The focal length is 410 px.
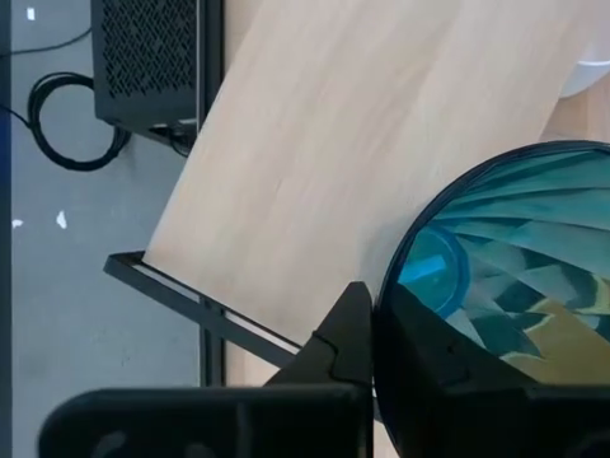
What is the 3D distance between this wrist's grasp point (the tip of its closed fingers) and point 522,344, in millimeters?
59

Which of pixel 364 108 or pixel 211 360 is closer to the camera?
pixel 364 108

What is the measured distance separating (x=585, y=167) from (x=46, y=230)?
5.363 ft

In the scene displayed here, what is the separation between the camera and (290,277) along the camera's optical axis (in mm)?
250

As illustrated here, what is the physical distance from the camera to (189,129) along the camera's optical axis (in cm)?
91.1

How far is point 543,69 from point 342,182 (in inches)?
5.08

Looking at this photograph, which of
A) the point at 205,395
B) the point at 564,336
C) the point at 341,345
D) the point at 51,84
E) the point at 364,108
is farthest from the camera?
the point at 51,84

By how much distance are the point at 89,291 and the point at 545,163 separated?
1513 millimetres

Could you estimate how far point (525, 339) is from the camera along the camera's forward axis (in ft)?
0.422

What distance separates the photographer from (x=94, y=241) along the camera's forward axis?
140.0 centimetres

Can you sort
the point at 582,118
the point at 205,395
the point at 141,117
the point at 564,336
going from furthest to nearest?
1. the point at 141,117
2. the point at 582,118
3. the point at 564,336
4. the point at 205,395

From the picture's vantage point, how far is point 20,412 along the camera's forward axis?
1.448 meters

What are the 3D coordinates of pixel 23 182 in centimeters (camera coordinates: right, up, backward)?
(-95.5, 15.7, -147.2)

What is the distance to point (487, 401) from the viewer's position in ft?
0.142

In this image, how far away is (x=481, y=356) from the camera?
6.4 cm

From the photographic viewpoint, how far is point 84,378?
4.563 ft

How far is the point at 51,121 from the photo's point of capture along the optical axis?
54.71 inches

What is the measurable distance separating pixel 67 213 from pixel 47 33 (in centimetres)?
61.6

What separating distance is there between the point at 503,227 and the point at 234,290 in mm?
171

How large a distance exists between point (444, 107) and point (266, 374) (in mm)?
295

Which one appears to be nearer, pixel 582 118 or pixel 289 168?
pixel 289 168

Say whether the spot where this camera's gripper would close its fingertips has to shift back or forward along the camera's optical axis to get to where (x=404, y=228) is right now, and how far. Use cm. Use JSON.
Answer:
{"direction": "forward", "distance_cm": 12.7}

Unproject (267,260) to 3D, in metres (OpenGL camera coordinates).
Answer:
(-0.022, -0.019, -0.253)

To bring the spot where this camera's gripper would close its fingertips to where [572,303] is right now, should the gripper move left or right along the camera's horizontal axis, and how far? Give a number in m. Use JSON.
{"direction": "right", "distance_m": 0.069}

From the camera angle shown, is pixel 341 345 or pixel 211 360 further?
pixel 211 360

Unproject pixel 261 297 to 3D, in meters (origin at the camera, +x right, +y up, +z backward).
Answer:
(-0.026, -0.041, -0.254)

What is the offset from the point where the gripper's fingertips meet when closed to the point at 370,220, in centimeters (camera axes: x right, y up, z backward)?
(2.0, 2.5, -13.2)
